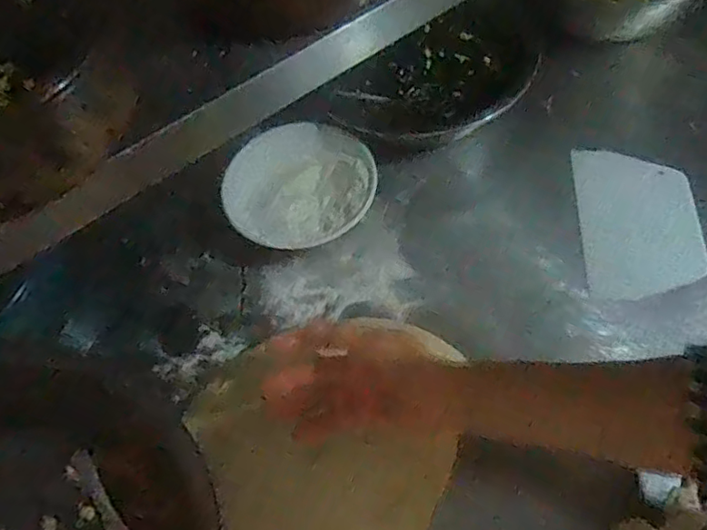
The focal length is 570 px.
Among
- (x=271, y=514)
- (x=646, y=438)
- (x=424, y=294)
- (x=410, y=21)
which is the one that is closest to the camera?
(x=646, y=438)

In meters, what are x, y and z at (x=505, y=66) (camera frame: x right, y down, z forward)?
(0.201, -0.263, 0.726)

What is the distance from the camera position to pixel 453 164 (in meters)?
0.67

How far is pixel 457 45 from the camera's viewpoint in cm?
72.4

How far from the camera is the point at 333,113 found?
2.179 ft

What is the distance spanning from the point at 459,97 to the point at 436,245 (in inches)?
8.87

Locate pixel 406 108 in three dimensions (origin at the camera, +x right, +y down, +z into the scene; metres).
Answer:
(0.067, -0.196, 0.699)

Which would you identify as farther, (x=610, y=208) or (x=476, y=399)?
(x=610, y=208)

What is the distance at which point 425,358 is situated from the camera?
17.47 inches

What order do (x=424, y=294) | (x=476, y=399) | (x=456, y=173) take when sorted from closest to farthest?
1. (x=476, y=399)
2. (x=424, y=294)
3. (x=456, y=173)

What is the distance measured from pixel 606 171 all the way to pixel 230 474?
50.2 centimetres

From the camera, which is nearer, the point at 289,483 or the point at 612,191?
the point at 289,483

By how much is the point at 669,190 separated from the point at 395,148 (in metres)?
0.32

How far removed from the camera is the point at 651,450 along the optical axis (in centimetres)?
36.4

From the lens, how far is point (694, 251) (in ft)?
1.89

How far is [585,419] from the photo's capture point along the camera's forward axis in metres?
0.39

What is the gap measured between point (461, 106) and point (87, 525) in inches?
23.04

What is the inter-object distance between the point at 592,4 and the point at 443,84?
214 mm

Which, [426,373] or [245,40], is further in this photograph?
[245,40]

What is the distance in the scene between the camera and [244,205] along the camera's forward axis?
24.11 inches

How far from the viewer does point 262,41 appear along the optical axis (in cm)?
61.0

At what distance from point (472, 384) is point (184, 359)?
0.30 m

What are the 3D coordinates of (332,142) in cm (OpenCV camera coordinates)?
(-2.3, -14.3, 65.8)
